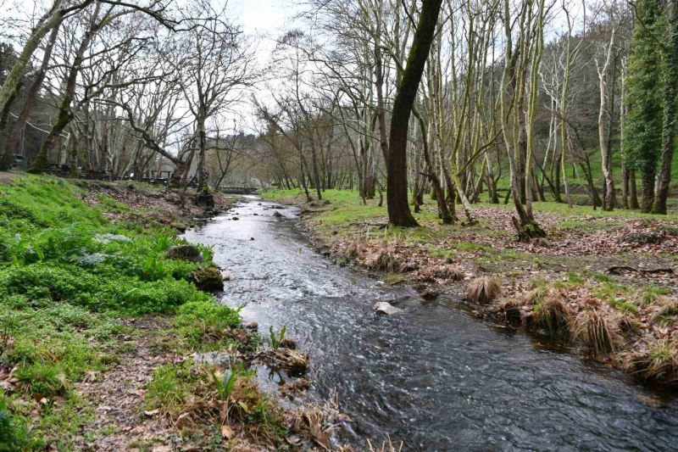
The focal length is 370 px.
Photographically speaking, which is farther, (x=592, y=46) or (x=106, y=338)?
(x=592, y=46)

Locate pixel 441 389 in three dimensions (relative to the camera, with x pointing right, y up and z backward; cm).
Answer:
(132, -212, -475)

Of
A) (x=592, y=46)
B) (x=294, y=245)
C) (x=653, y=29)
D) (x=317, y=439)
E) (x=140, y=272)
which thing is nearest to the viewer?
(x=317, y=439)

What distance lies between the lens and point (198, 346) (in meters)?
5.21

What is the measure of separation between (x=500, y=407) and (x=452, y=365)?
0.99 metres

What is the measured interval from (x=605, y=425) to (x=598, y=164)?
5551 centimetres

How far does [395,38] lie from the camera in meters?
15.7

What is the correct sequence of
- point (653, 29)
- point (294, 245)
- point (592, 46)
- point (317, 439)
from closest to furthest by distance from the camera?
point (317, 439)
point (294, 245)
point (653, 29)
point (592, 46)

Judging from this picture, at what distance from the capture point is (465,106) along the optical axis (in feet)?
50.1

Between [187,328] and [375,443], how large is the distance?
327 centimetres

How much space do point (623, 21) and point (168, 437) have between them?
2270 cm

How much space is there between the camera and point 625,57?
24766mm

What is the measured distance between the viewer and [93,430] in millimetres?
3105

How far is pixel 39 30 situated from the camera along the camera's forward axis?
1023 cm

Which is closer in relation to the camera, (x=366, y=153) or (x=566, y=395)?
(x=566, y=395)

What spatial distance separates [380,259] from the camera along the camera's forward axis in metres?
11.0

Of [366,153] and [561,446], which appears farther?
[366,153]

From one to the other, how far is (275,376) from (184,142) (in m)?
43.0

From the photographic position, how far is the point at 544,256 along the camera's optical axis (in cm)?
1024

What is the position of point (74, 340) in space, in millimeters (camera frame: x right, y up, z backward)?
(-3219, -1391, -4457)

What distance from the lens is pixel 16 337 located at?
13.2 feet

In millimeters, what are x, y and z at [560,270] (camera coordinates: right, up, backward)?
(5331, -1060, -8820)

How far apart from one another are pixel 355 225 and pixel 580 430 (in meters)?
13.1
